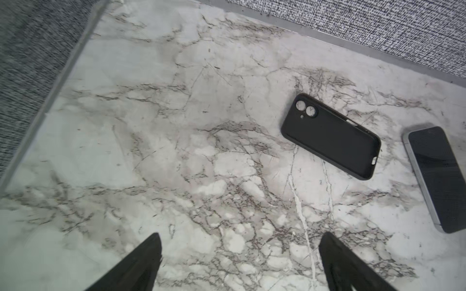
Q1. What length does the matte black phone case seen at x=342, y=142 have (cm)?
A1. It measures roughly 15.3 centimeters.

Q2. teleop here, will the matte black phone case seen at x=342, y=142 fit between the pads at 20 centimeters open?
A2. Yes

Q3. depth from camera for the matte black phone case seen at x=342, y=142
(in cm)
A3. 25.5 centimeters, roughly.

